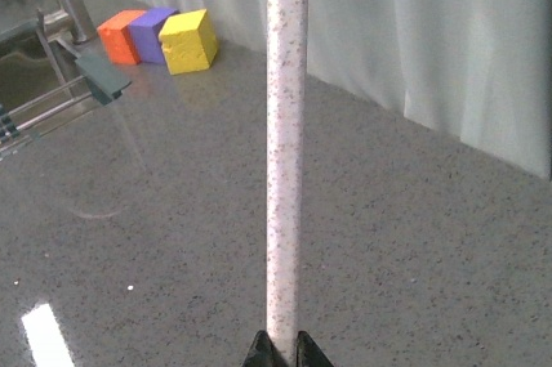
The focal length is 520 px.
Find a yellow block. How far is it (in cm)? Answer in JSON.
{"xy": [187, 35], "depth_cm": 69.9}
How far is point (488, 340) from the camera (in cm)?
32.4
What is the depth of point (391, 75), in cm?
51.4
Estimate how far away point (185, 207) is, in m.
0.513
